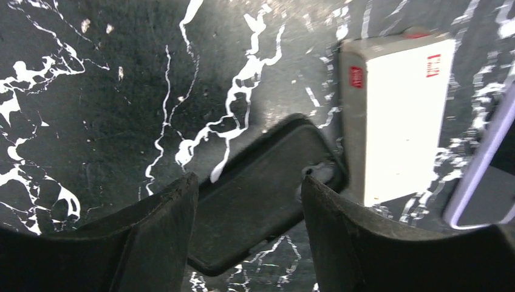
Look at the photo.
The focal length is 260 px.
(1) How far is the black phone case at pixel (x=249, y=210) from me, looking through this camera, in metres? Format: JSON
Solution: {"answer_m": 0.217}
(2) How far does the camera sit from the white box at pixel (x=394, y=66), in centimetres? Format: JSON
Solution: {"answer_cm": 14.9}
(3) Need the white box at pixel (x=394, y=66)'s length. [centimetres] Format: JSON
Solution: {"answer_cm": 11.5}
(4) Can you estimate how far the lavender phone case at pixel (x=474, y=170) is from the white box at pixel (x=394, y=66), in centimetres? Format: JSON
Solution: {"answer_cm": 16.5}
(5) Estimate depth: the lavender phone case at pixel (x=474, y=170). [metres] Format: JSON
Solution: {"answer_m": 0.238}
